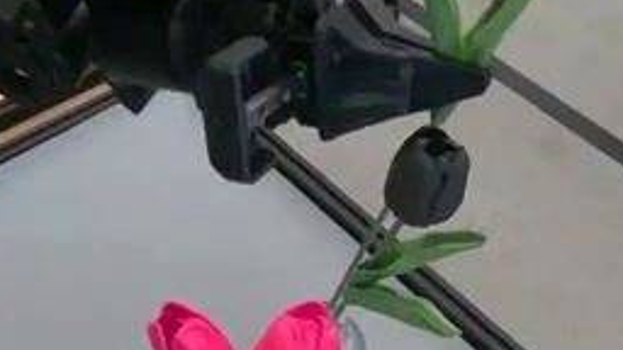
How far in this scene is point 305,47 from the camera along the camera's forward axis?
1.204 feet

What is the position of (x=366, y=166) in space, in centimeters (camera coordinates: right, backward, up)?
(13.6, -192.4, 1.8)

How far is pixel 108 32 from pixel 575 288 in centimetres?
147.9

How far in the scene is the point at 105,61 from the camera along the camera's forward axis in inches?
17.06

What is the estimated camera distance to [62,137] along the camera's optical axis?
30.39 inches

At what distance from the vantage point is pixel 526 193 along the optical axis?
6.181 ft

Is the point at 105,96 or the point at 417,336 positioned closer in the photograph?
the point at 417,336

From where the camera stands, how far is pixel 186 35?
0.40 meters

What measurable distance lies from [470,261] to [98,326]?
4.049 feet

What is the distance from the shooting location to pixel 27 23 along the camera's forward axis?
42.5 cm

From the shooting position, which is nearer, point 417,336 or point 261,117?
point 261,117

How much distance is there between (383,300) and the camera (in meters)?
0.39

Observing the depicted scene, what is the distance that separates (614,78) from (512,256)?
73.1cm

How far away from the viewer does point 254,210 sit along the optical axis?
0.71 metres

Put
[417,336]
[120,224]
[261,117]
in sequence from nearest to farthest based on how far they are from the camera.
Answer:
[261,117] < [417,336] < [120,224]

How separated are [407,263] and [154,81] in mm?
165

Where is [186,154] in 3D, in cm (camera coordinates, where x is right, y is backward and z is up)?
(-11.6, -75.5, 1.8)

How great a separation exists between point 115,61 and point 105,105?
37.9 centimetres

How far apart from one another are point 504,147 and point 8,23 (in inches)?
66.53

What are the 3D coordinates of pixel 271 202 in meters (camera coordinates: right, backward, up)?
(-0.035, -0.713, -0.026)

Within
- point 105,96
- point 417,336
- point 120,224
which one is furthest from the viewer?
point 105,96

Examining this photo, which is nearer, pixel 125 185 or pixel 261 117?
pixel 261 117

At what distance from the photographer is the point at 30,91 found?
44.8cm
